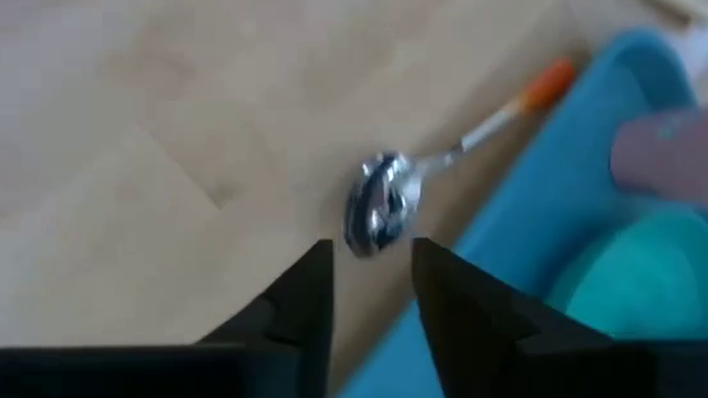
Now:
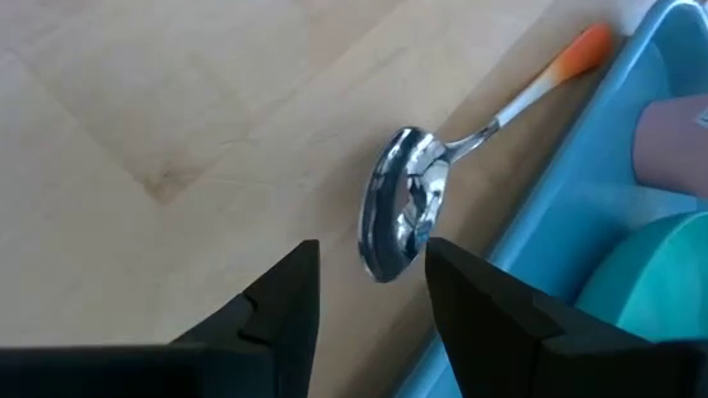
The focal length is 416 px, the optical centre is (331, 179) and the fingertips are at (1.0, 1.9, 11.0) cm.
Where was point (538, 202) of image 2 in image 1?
[496, 204]
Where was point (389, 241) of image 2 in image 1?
[365, 230]
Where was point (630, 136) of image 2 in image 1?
[605, 151]
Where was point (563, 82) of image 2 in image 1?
[530, 111]
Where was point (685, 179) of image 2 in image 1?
[654, 186]
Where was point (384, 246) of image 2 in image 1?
[361, 234]
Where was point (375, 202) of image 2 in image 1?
[355, 205]
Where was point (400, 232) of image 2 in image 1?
[374, 224]
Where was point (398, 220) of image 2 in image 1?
[372, 216]
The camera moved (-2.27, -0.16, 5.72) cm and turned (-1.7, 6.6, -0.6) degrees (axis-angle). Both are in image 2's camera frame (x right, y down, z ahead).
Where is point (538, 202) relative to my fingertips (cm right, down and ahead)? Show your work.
Match in image 1: (496, 204)
Lens distortion: small
With the camera's turn undone = (496, 204) rotated by (1.7, -6.6, 0.6) degrees = (442, 192)
Parallax in x = 442 − 538 = -96 px
Pixels from centre = 442 − 331 = 111 px
Depth = (focal length × move right − pixels from centre × move ahead) / parallax = (416 × (-2.27) − 111 × 5.72) / (-96) = (-944.32 − 634.92) / (-96) = -1579.24 / (-96) = 16.5 cm
Right of the camera = (x − centre x) × depth / focal length = (538 − 331) × 16.5 / 416 = 8.2 cm
Down from the camera = (y − centre y) × depth / focal length = (202 − 179) × 16.5 / 416 = 0.9 cm
From the fingertips = (right, down, depth) − fingertips = (8.2, 0.9, 16.5) − (1.0, 1.9, 11.0) = (7.2, -1.0, 5.5) cm
If I closed now, would that point be between the fingertips? no
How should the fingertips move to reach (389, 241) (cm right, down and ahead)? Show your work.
Match in image 1: (365, 230)
Lens distortion: small
With the camera's turn undone = (365, 230) rotated by (1.7, -6.6, 0.6) degrees = (316, 217)
Parallax in x = 316 − 389 = -73 px
Pixels from centre = 316 − 331 = -15 px
Depth = (focal length × move right − pixels from centre × move ahead) / parallax = (416 × (-2.27) − (-15) × 5.72) / (-73) = (-944.32 − (-85.8)) / (-73) = -858.52 / (-73) = 11.8 cm
Right of the camera = (x − centre x) × depth / focal length = (389 − 331) × 11.8 / 416 = 1.6 cm
Down from the camera = (y − centre y) × depth / focal length = (241 − 179) × 11.8 / 416 = 1.8 cm
From the fingertips = (right, down, depth) − fingertips = (1.6, 1.8, 11.8) − (1.0, 1.9, 11.0) = (0.6, -0.1, 0.8) cm
If I closed now, would that point be between the fingertips? maybe
